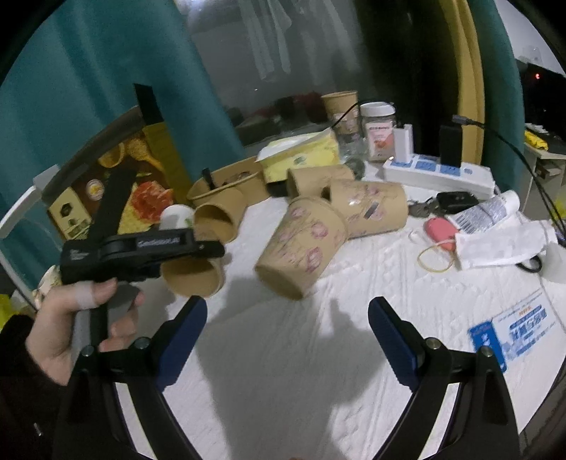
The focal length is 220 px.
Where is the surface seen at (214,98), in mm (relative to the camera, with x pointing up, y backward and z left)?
(260, -331, 134)

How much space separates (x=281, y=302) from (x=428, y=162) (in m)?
0.310

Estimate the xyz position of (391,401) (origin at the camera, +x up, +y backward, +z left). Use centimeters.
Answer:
(-12.1, -11.2, -7.7)

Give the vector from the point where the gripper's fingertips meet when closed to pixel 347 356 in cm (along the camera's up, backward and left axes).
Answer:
(-6.1, -2.4, -4.9)

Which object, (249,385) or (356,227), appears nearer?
(249,385)

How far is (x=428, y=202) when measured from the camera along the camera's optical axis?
24.6 centimetres

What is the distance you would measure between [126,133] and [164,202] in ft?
0.466

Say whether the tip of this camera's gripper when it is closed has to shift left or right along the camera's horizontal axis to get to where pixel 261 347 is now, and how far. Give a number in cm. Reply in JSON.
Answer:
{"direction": "left", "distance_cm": 2.4}

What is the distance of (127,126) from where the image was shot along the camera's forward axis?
0.801ft

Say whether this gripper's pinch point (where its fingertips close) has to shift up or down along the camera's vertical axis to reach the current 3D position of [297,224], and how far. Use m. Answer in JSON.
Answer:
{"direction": "up", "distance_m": 0.048}

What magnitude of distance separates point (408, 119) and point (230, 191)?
81.2cm

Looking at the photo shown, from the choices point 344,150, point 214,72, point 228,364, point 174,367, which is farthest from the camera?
point 214,72

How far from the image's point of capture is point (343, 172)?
0.273 m

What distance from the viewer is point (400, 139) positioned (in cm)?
28.2

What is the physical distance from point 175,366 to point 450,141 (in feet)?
1.288

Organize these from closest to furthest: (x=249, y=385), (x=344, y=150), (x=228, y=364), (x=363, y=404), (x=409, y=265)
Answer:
1. (x=363, y=404)
2. (x=249, y=385)
3. (x=228, y=364)
4. (x=409, y=265)
5. (x=344, y=150)

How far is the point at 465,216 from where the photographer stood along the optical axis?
197mm

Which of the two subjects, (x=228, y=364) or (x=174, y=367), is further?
(x=228, y=364)

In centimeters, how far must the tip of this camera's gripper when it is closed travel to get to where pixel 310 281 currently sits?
5.9

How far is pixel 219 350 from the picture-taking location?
18.7 cm

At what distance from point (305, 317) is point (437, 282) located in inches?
5.29

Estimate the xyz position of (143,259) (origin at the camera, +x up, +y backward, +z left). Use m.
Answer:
(-0.018, -0.148, 0.116)

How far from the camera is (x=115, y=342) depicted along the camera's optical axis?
0.125 metres

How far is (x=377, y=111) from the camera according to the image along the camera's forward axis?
0.318 metres

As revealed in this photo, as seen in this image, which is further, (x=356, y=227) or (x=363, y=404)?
(x=356, y=227)

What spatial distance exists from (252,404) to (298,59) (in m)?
0.946

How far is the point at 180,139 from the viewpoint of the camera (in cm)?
37.6
